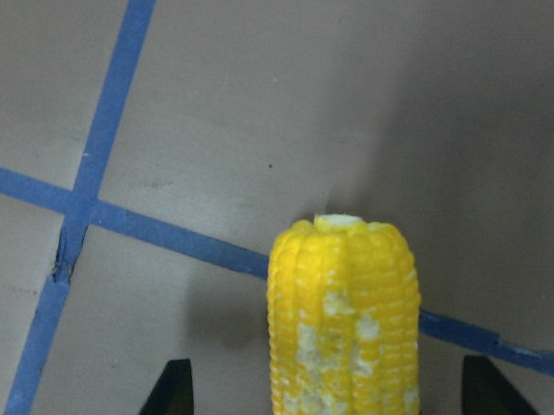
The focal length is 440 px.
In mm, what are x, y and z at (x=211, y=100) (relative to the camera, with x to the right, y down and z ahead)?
(-25, -41, 172)

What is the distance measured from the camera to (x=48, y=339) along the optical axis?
18.0cm

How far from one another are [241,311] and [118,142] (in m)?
0.082

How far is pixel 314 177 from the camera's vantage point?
17.4 centimetres

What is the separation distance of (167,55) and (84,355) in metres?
0.124

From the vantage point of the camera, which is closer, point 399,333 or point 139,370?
point 399,333

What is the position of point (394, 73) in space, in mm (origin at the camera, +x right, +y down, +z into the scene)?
(46, -52, 171)

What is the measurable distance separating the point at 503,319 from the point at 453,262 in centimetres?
3.2

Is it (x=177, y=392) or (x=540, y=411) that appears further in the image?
(x=540, y=411)

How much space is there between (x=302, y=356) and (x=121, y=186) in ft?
0.315

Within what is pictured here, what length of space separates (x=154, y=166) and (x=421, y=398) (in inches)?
5.64

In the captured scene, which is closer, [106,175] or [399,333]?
[399,333]

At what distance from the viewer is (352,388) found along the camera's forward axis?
0.130m

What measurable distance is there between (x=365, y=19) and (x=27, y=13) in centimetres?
12.9

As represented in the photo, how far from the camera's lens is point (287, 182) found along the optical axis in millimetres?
174

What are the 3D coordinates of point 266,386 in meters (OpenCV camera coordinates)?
(-0.004, 0.073, 0.181)

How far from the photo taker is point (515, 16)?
0.169 m

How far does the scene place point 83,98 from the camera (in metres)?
0.173

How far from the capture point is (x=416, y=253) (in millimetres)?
176

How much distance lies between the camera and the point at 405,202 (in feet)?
0.573

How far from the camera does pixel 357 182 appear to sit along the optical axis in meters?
0.174
